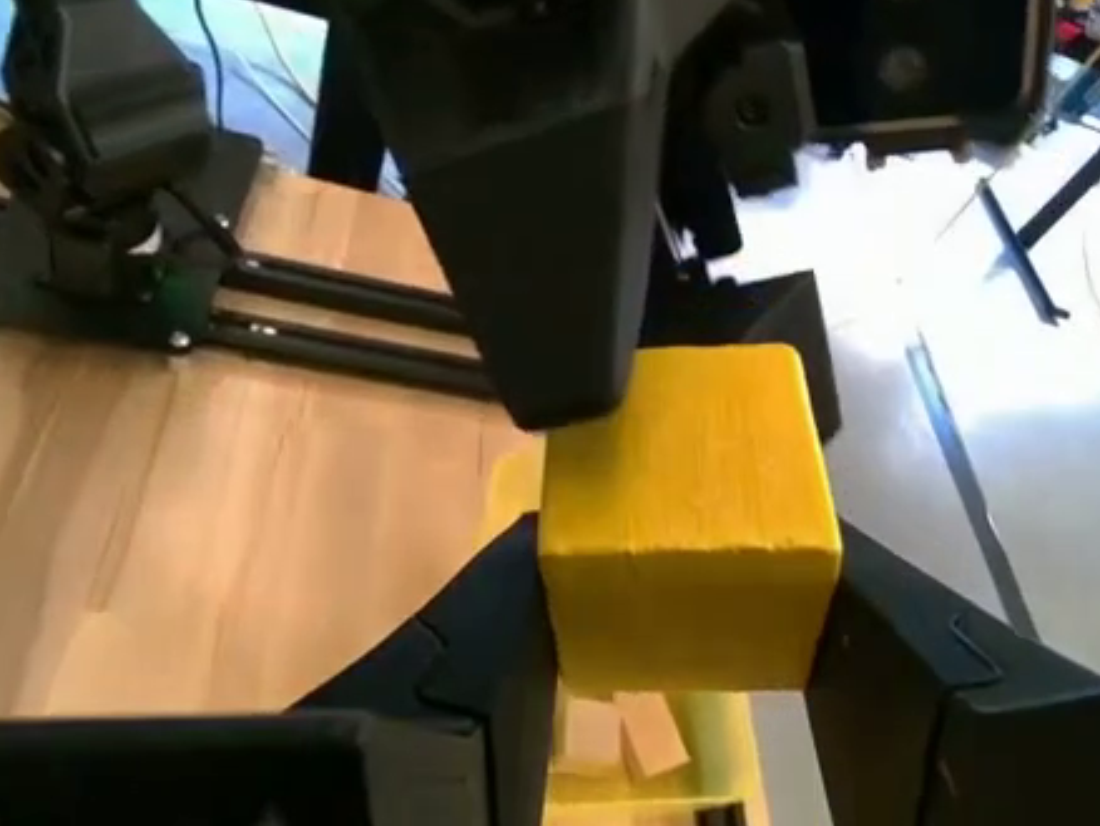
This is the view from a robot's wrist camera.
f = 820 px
Query: Hey, how wide's the yellow cube located at column 679, row 518? Roughly is fine. Say it as you would aloud.
Result: Three centimetres
Query: What depth would a depth sensor at the camera report for the yellow cube located at column 679, row 518? Roughly is fine. Say it as you would aloud.
Result: Nine centimetres
